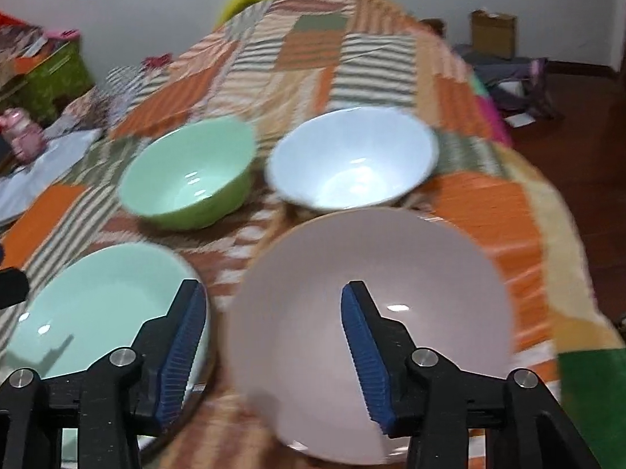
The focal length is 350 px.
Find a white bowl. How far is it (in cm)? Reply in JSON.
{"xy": [358, 157], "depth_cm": 34.2}
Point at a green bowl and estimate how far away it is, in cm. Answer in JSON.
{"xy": [193, 175], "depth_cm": 38.4}
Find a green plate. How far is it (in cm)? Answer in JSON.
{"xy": [95, 309], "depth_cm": 26.5}
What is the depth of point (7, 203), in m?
0.771
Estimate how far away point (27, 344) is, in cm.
23.7
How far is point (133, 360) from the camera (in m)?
0.072
